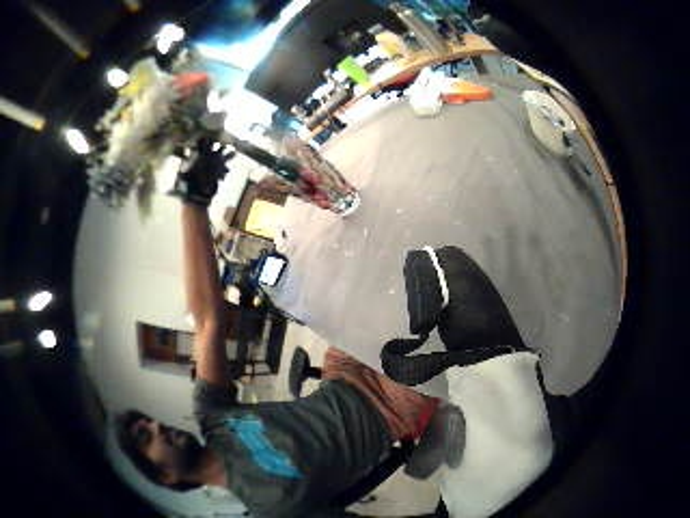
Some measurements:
The camera is separated from pixel <294, 171> by 31 centimeters.
